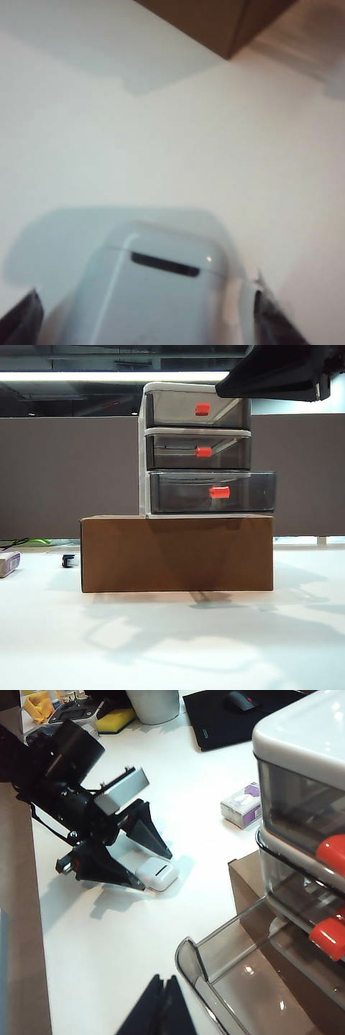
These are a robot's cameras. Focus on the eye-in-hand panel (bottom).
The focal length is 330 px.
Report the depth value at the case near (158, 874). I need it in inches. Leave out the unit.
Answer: 16.9
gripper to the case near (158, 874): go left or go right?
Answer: left
